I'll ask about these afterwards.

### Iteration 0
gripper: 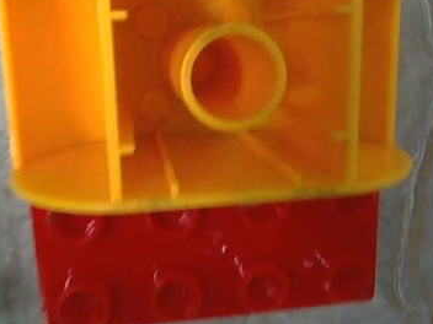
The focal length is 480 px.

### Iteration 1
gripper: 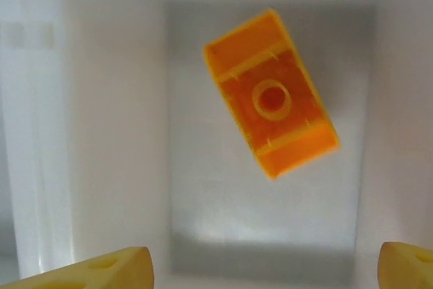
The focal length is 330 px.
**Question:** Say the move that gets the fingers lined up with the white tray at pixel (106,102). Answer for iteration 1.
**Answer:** 5 centimeters left / 3 centimeters up

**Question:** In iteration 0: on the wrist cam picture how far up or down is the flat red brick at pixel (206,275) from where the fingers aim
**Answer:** 1 centimeter up

